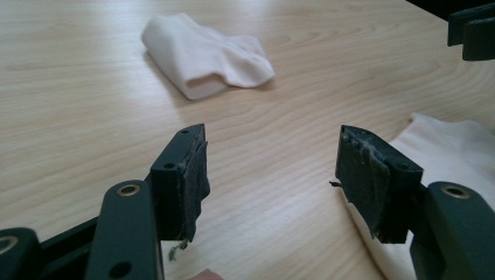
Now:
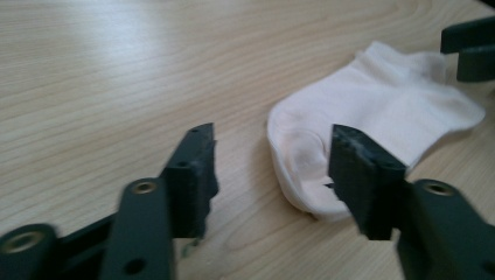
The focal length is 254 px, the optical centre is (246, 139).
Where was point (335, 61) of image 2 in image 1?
[389, 121]
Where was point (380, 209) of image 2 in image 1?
on the gripper
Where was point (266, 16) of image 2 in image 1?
[320, 75]
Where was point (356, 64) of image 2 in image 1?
[414, 128]
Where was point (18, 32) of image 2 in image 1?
[114, 92]
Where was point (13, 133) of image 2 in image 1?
hidden
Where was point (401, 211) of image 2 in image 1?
on the gripper
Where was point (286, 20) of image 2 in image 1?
[338, 79]
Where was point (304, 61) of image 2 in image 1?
[360, 121]
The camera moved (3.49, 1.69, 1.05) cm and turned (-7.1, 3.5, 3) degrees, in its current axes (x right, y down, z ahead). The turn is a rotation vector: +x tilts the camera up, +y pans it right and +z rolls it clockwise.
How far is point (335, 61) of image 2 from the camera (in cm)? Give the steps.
Same point in image 1: (389, 121)
Lens distortion: small
Corrected for the turn = (389, 121) rotated by (7.1, -3.5, -3) degrees = (370, 83)
Parallax in x = 370 - 335 = 35 px
Pixels from centre = 370 - 246 = 124 px
Depth = (focal length * move right - pixels from centre * move ahead) / parallax = (254 * 3.49 - 124 * 1.05) / 35 = (886.46 - 130.2) / 35 = 756.26 / 35 = 21.6 cm
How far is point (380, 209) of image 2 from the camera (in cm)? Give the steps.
Same point in image 1: it moves with the camera, so can't triangulate
Estimated depth ≈ 7.1 cm
